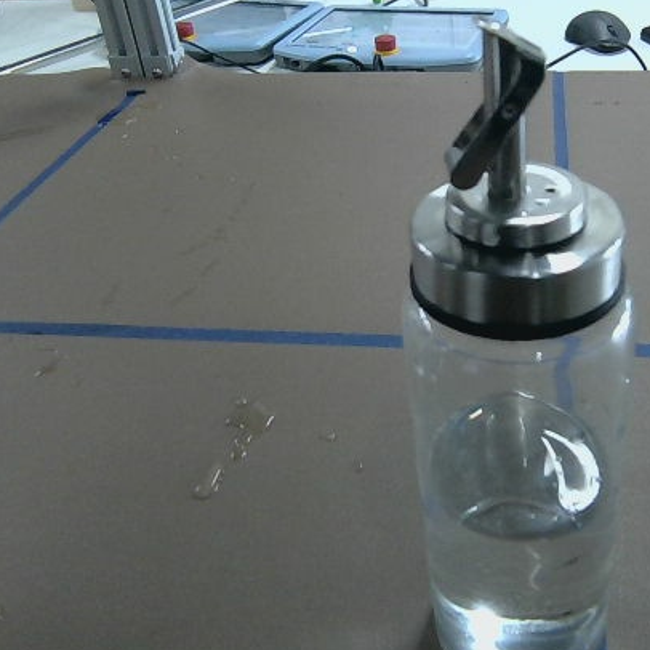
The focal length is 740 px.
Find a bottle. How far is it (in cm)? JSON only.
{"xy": [519, 303], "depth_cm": 15.7}
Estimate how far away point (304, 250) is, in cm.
47.3
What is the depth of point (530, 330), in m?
0.160
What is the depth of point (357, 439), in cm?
34.0
